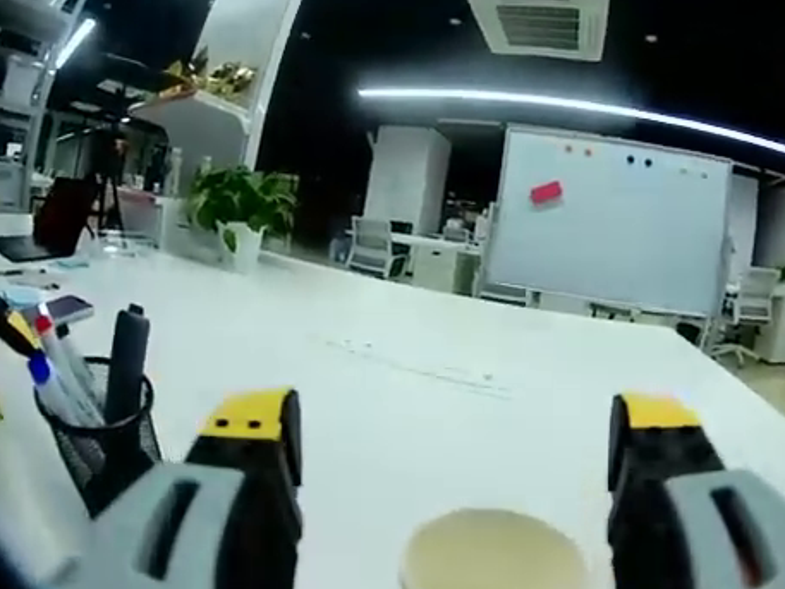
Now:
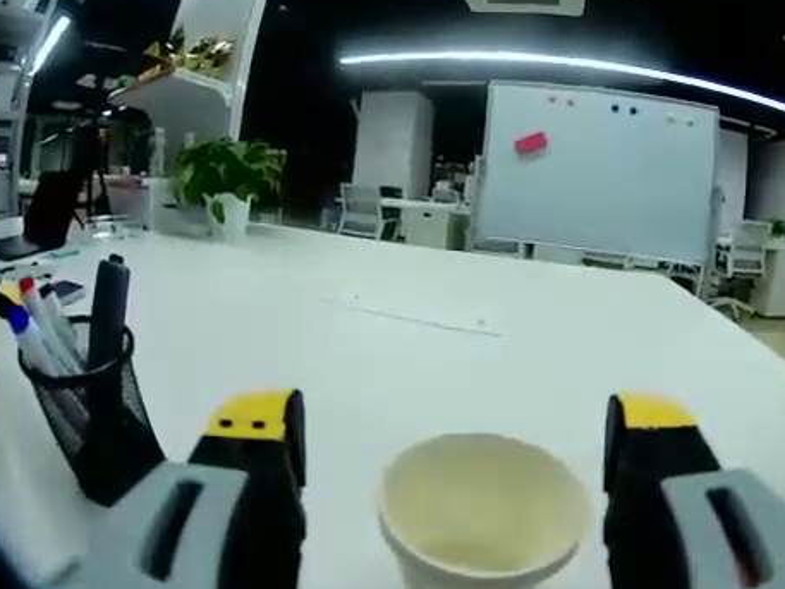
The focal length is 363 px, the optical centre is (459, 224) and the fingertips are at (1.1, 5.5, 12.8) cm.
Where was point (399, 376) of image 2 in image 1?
[404, 430]
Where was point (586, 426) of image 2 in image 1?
[588, 486]
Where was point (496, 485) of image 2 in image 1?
[500, 557]
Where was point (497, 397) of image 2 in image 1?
[500, 456]
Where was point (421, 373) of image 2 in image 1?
[426, 428]
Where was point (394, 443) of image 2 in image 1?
[402, 498]
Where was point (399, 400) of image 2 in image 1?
[405, 455]
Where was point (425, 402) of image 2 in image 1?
[430, 459]
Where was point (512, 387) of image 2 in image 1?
[515, 446]
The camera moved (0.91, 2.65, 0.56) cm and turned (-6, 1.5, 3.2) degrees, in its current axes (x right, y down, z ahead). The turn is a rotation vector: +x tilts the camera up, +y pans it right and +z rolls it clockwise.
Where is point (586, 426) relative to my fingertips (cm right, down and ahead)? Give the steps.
Same point in image 1: (588, 486)
Lens distortion: too large to triangulate
Estimated depth ≈ 27.5 cm
Right of the camera ≈ 11.4 cm
Down from the camera ≈ 18.2 cm
From the fingertips = (right, down, depth) - fingertips = (11.4, 18.2, 27.5) - (1.1, 5.5, 12.8) = (10.3, 12.7, 14.7) cm
Between the fingers? no
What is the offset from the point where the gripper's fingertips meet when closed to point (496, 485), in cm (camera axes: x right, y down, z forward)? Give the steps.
Same point in image 1: (500, 557)
Lens distortion: too large to triangulate
Estimated depth ≈ 11.1 cm
Right of the camera ≈ 1.4 cm
Down from the camera ≈ 9.9 cm
From the fingertips = (right, down, depth) - fingertips = (1.4, 9.9, 11.1) - (1.1, 5.5, 12.8) = (0.3, 4.4, -1.7) cm
Between the fingers? no
